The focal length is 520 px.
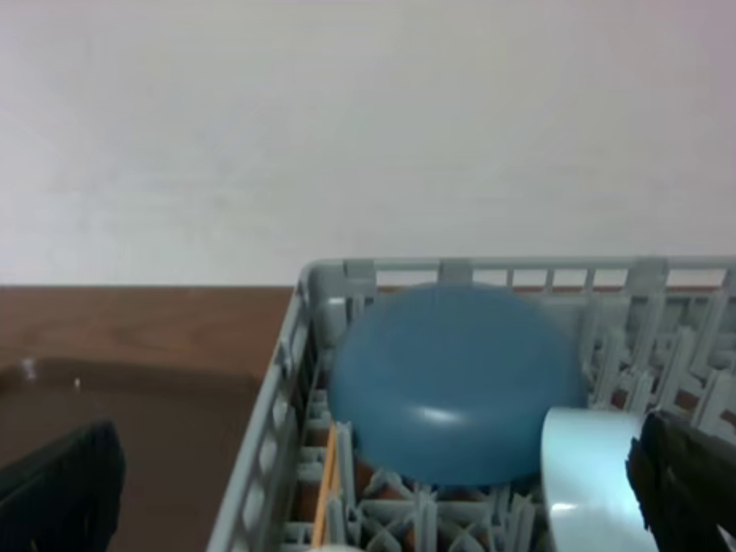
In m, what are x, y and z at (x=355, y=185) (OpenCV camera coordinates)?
(-0.015, -0.104, 0.596)

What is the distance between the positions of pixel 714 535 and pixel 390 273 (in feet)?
1.514

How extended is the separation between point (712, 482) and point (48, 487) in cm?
9.6

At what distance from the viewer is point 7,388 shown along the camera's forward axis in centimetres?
50.9

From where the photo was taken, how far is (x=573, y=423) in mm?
287

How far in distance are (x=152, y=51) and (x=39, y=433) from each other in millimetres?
388

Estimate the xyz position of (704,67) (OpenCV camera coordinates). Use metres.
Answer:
(0.343, -0.212, 0.519)

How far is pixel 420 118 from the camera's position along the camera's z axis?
0.556 m

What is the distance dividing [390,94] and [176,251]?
328mm

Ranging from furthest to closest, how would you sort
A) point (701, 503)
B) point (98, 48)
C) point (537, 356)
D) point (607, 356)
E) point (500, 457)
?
point (98, 48) → point (607, 356) → point (537, 356) → point (500, 457) → point (701, 503)

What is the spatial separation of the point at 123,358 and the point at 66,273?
0.209 m

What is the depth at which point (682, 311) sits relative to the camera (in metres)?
0.517

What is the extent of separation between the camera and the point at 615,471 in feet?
0.857

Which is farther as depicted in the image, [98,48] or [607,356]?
[98,48]

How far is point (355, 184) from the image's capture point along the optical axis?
595 millimetres

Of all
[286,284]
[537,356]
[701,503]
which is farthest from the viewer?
[286,284]

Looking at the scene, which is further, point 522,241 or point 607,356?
point 522,241

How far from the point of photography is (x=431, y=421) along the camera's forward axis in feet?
1.067

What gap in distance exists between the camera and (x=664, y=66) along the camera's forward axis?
52.0 centimetres

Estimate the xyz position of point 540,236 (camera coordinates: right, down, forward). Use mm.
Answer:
(205, -47, 616)

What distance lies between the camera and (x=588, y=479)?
0.857 feet

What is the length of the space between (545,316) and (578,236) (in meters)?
0.255
